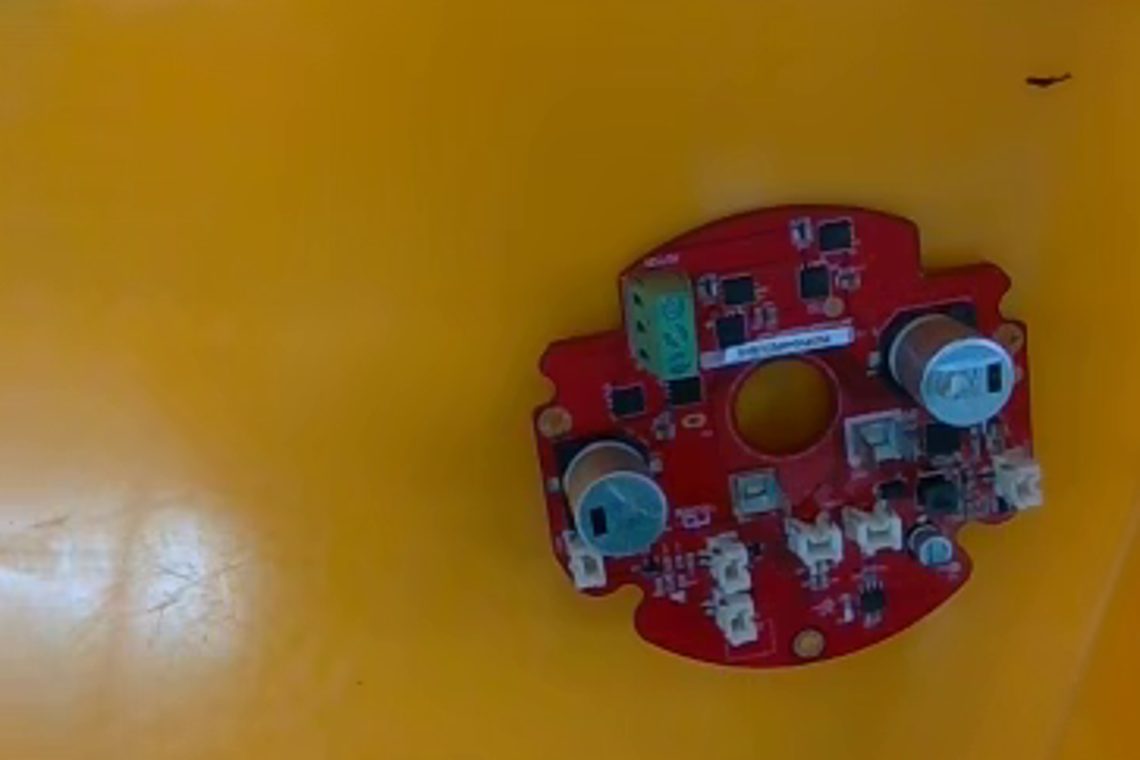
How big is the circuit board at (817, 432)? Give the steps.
Physical span: about 9.1 cm
Edges: (543, 466), (1029, 406)
Span in the image = sqrt((1029 - 543)^2 + (466 - 406)^2) = 490 px
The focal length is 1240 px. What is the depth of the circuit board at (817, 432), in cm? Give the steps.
Depth = focal length * physical span / span in the image = 1240 * 9.1 / 490 = 23.0 cm
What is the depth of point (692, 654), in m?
0.240
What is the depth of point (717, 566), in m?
0.229
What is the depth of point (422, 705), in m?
0.261
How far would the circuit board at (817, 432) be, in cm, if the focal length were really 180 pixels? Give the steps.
Depth = focal length * physical span / span in the image = 180 * 9.1 / 490 = 3.3 cm
